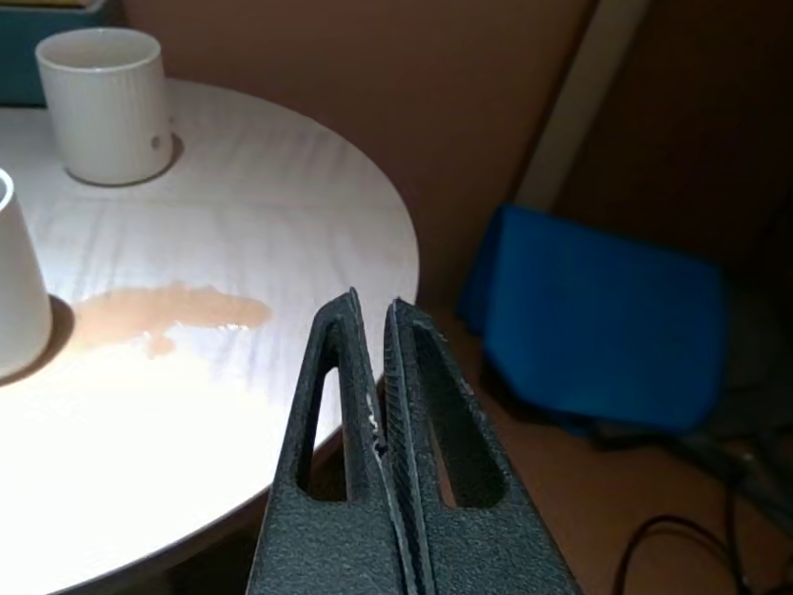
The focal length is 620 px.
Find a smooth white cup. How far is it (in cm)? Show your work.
Location: (103, 102)
Edge pixels: (50, 113), (166, 97)
Apparent size = √((166 − 50)² + (113 − 97)²) = 117 px
Physical size ≈ 8.7 cm
Distance from the camera = focal length × physical size ÷ apparent size = 620 × 8.7 ÷ 117 = 46.1 cm
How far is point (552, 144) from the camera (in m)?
0.757
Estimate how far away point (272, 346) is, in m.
0.363
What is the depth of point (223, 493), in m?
0.290
